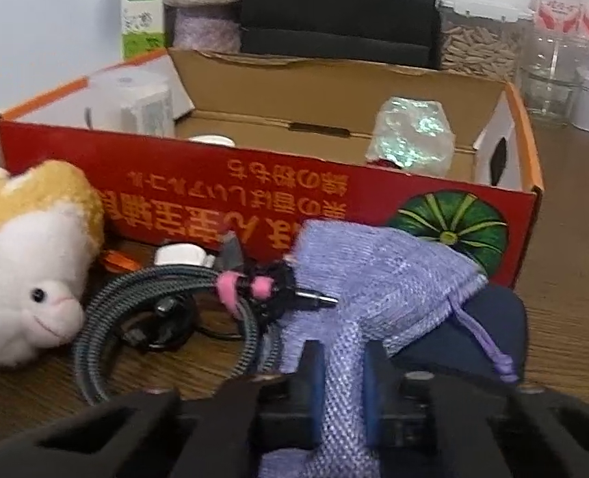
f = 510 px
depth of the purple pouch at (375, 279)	7.5 inches
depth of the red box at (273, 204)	9.8 inches
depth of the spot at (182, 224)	10.8 inches
